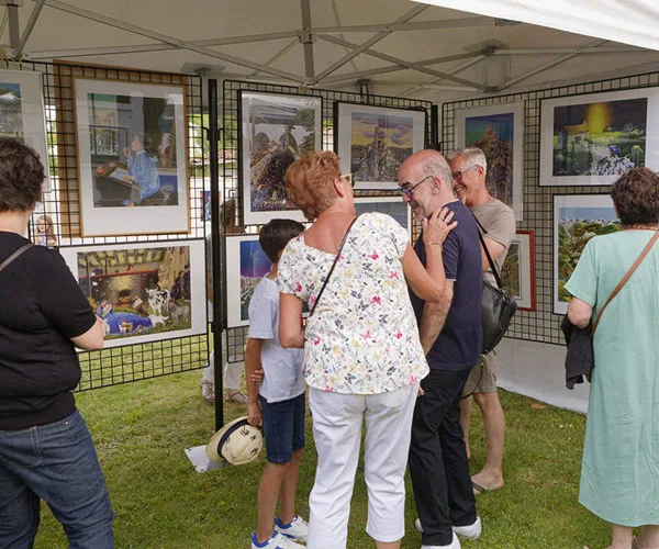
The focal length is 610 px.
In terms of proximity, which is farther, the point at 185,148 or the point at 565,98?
the point at 565,98

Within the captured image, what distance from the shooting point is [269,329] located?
2.68 metres

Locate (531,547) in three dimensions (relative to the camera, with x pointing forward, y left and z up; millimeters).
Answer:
(2963, -971, -1316)

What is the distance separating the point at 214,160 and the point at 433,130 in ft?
5.87

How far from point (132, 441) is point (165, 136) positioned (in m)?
2.26

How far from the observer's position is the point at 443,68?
5.62m

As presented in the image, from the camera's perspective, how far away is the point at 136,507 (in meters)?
3.40

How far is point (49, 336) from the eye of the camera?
1.87 m

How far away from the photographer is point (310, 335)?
220 cm

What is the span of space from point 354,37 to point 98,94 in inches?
103

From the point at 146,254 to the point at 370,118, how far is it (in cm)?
182

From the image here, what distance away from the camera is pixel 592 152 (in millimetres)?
4477

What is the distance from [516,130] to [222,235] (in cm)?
253

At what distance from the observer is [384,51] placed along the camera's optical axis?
5352 mm

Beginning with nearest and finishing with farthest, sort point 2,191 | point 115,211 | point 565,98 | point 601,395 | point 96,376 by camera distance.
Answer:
1. point 2,191
2. point 601,395
3. point 115,211
4. point 565,98
5. point 96,376

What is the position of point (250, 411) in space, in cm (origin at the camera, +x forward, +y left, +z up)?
(295, 38, -66)

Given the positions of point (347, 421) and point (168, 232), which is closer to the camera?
point (347, 421)

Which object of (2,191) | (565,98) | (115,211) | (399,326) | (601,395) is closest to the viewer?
(2,191)

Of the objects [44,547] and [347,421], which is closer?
[347,421]

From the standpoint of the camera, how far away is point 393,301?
2160 mm

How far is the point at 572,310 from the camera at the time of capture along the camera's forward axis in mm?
2596

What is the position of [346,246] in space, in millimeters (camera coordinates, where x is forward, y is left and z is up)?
(2100, -58, 96)

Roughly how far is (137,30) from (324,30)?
3.88 ft
